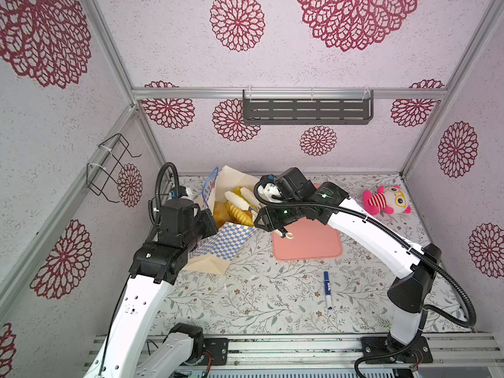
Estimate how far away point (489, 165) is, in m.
0.802
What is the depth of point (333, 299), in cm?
85.6
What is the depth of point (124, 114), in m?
0.922
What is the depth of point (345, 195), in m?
0.534
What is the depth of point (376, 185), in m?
1.198
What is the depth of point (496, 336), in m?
0.776
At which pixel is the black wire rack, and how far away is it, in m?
(115, 149), 0.829 m
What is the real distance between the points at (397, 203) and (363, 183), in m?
0.204
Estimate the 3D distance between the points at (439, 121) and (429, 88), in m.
0.150
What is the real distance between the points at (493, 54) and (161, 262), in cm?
112.0
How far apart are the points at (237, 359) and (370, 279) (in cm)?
51.8
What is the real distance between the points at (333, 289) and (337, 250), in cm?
15.0
